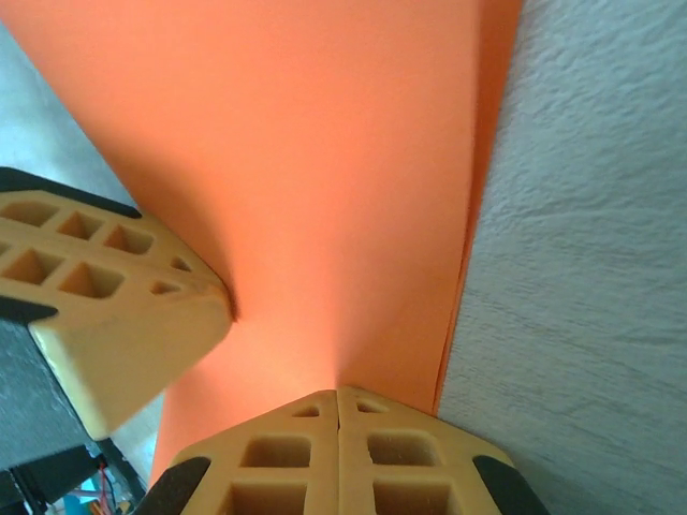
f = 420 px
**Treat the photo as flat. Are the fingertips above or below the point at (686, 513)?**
In the photo, the fingertips are above the point at (686, 513).

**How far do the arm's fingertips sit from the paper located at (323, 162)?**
I'd put it at 0.056 metres.

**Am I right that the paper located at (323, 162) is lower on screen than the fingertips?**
No.

